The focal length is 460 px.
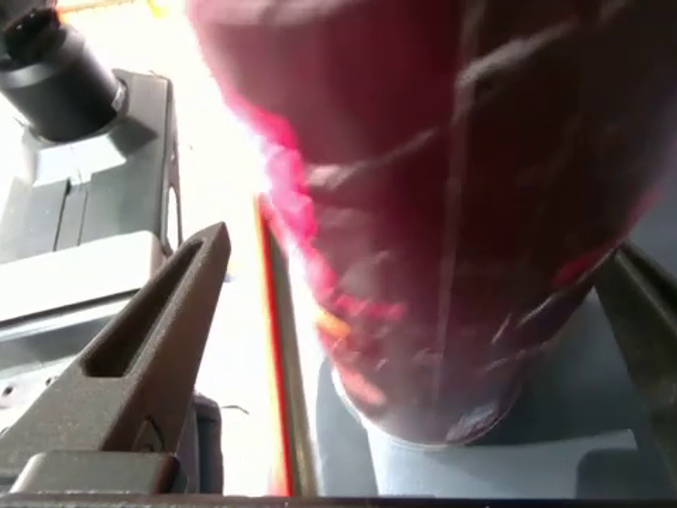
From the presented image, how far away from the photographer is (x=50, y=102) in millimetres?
365

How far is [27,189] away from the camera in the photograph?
1.273 ft

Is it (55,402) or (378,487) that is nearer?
(55,402)

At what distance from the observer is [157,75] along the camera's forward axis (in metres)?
0.45

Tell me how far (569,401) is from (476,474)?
0.04 metres

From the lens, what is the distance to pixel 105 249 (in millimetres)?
350

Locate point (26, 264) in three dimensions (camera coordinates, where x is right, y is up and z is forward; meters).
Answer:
(-0.223, -0.008, 0.349)

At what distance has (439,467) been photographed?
15.0 cm

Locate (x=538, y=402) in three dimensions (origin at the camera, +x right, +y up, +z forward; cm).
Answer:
(7.0, -5.2, 15.6)

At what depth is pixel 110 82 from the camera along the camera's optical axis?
0.40m

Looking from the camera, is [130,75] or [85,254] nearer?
[85,254]

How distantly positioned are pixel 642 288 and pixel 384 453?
10.2 centimetres

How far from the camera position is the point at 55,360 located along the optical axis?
332mm

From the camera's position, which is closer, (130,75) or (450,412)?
(450,412)

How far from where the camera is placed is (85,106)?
38.1 cm

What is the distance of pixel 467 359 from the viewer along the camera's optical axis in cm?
9.4

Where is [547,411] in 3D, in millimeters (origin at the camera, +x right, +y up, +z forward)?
(73, -55, 154)

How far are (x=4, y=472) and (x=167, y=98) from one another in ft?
1.39

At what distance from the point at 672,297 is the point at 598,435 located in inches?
3.30

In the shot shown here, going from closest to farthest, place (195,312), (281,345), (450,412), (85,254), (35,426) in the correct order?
1. (35,426)
2. (195,312)
3. (450,412)
4. (281,345)
5. (85,254)

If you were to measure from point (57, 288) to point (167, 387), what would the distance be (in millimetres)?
297

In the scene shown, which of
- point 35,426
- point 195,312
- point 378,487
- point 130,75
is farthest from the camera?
point 130,75

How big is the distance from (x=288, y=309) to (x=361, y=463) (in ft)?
0.21
